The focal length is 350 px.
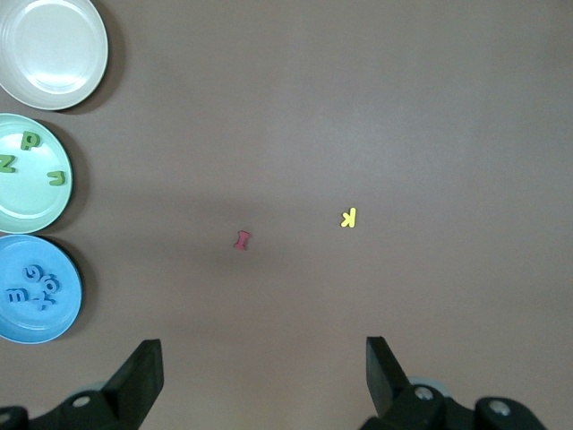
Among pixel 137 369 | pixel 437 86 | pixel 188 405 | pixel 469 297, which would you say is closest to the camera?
pixel 137 369

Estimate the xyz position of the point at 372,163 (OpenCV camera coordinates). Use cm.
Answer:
(14.2, -8.9, 58.1)

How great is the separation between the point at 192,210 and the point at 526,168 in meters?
0.57

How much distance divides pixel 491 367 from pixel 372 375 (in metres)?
0.63

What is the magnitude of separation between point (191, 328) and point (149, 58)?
0.47m

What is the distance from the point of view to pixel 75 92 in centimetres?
56.8

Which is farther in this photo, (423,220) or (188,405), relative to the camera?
(188,405)

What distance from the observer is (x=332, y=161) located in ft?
1.91

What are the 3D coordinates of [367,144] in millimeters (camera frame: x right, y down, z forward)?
(132, -120, 577)

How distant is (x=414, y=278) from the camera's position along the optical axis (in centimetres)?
60.5

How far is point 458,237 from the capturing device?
59.4 centimetres

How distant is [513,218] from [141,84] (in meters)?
0.67

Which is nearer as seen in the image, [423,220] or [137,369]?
[137,369]

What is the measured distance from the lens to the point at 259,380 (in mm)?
639

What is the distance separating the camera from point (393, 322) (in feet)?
2.02

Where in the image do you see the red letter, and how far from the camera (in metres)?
(242,238), 0.600 metres

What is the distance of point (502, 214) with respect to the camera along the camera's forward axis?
0.59 meters

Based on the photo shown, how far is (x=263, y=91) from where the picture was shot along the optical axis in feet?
1.87
